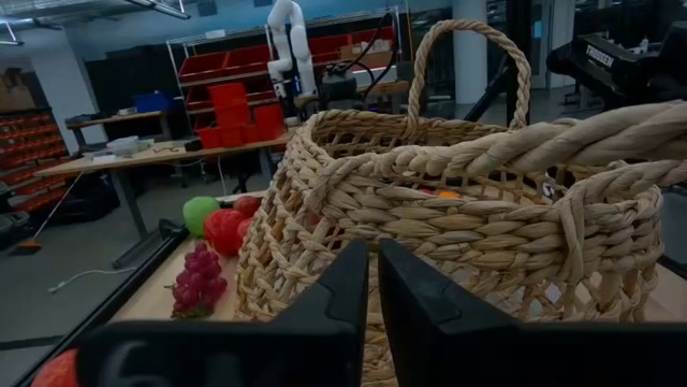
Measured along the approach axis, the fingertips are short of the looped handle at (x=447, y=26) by 31 cm.
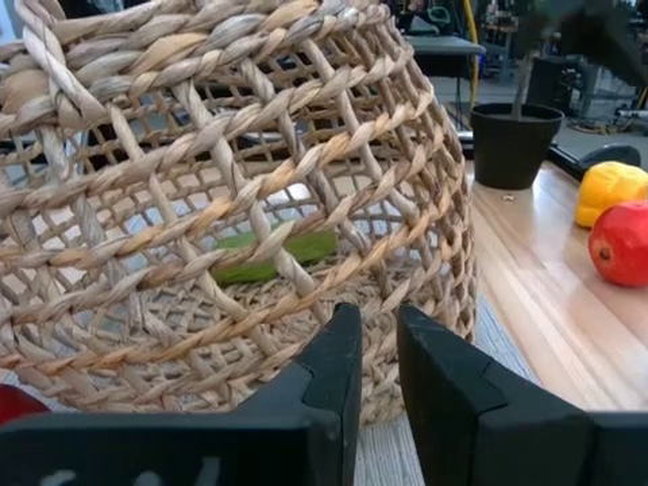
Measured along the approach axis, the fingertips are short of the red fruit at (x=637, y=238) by 25 cm.
